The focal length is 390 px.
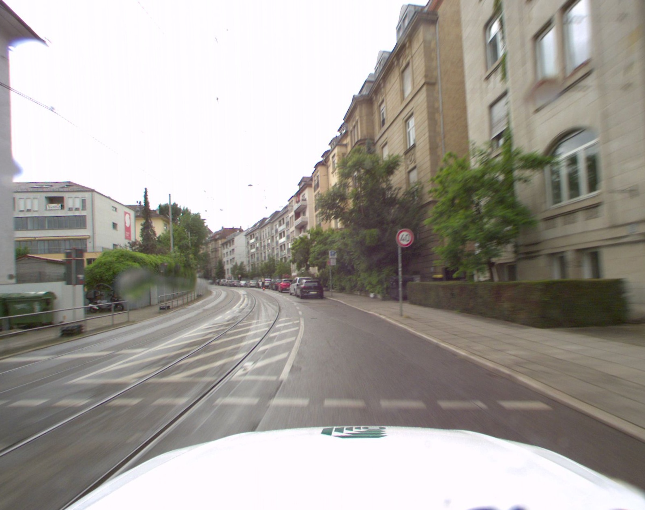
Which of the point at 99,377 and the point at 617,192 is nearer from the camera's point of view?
the point at 99,377

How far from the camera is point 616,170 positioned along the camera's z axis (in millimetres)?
9673

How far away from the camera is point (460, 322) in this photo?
11.3 m

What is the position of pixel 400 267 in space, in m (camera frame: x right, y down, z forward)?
(4.99, 0.80, 24.44)

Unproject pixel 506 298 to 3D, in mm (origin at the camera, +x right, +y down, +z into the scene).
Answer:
(5042, 1169, 10358)

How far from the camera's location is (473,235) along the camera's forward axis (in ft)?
41.4

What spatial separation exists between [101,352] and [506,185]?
13.2 metres

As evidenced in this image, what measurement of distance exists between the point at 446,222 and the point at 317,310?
26.4ft

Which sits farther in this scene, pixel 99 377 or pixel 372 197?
pixel 372 197

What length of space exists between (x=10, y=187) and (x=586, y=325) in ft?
74.7

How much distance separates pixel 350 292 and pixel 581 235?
21.4 meters

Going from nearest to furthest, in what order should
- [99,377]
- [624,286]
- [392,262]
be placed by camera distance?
[99,377] < [624,286] < [392,262]

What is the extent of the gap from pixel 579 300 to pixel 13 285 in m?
21.9

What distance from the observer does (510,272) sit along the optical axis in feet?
54.5

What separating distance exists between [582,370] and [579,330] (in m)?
3.95

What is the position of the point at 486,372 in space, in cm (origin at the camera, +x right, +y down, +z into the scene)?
(257, 181, 588)

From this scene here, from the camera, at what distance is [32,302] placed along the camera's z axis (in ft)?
51.9

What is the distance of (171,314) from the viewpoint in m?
24.4

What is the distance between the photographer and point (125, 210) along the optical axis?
7462 cm

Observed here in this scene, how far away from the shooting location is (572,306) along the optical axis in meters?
8.69

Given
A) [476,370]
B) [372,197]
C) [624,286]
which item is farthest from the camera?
[372,197]

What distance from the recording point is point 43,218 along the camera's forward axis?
6283cm

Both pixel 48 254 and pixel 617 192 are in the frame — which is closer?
pixel 617 192
